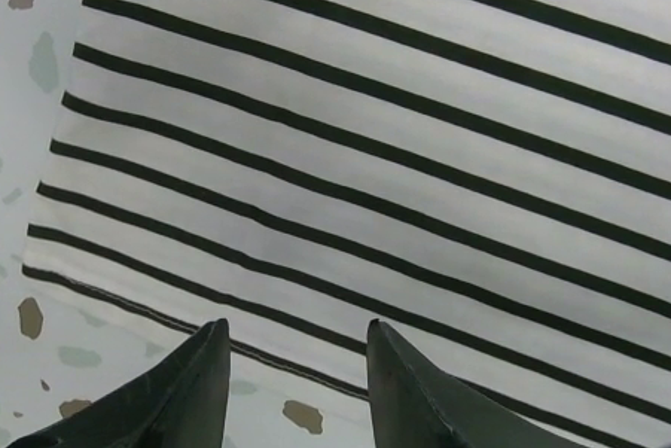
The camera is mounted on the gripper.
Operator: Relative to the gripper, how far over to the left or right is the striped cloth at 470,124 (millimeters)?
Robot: 58 millimeters to the right.
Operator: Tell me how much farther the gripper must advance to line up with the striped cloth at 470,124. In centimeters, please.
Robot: 8.0 centimeters.
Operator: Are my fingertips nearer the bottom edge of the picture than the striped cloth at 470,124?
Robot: Yes.
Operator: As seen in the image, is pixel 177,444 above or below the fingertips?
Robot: Below.
